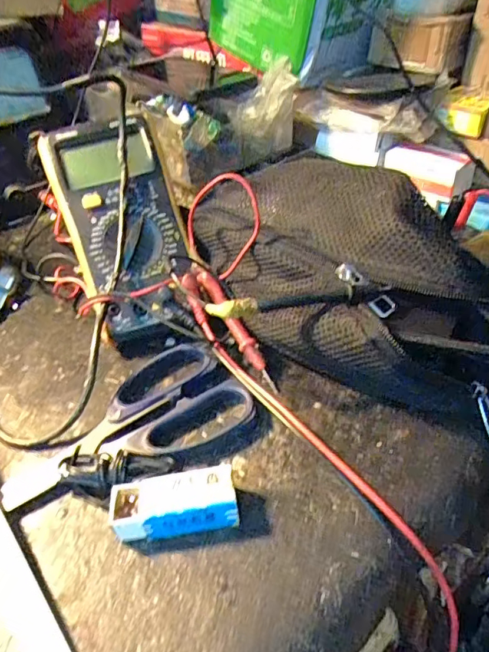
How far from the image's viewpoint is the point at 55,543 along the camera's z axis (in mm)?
238

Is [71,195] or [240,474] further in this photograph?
[71,195]

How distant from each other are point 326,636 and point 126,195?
0.972 feet

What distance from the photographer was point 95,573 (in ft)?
0.735

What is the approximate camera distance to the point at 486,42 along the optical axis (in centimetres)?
42.6

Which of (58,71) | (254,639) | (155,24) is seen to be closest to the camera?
(254,639)

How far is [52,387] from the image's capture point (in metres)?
0.321

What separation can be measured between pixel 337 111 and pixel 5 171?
1.144ft

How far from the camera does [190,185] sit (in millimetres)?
426

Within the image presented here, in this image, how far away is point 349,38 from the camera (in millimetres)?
451

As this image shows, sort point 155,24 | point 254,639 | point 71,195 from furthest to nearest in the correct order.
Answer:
point 155,24 > point 71,195 > point 254,639

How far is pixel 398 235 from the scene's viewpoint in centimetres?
26.7

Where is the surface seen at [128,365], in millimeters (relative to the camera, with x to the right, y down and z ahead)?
(-81, 28, 330)

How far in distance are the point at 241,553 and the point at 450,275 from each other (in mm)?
179

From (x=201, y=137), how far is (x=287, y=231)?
0.478 feet

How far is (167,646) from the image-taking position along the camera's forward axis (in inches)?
7.78

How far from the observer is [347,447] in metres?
0.268

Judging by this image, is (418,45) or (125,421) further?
(418,45)

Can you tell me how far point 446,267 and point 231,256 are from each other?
15.0 cm

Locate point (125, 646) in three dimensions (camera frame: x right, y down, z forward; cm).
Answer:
(-5.0, 13.5, 19.9)

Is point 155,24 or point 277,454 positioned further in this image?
point 155,24

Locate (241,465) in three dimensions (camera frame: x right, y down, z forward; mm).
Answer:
(-2, 78, 263)

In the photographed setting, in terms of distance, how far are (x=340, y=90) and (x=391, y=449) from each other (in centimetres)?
32.1
